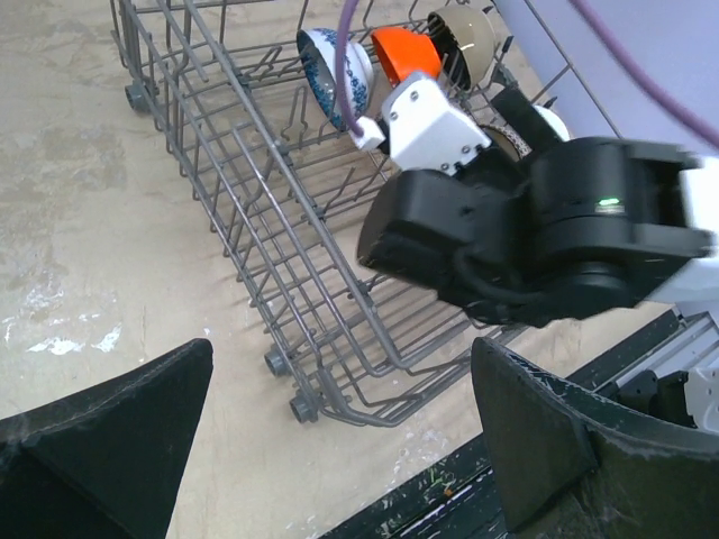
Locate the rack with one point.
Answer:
(242, 168)

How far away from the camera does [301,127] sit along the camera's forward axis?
55.9 cm

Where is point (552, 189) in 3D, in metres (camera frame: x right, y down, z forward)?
(0.094, -0.042, 0.218)

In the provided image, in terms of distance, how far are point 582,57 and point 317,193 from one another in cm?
57.8

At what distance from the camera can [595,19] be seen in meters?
0.731

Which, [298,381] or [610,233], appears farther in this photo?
[298,381]

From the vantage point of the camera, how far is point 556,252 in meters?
0.206

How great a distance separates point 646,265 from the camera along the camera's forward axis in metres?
0.200

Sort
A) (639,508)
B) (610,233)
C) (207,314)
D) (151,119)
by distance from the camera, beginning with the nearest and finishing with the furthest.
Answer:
(639,508) → (610,233) → (207,314) → (151,119)

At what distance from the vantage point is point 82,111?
1.554 ft

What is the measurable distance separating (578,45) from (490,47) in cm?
30.2

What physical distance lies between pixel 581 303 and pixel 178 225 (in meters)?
0.403

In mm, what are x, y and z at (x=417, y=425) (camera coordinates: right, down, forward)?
(58, 169, 487)

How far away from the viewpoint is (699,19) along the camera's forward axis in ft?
2.031

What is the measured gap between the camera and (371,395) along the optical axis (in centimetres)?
48.0

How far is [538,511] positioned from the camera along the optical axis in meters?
0.093

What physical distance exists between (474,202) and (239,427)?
316 mm

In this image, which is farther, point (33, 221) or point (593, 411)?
point (33, 221)
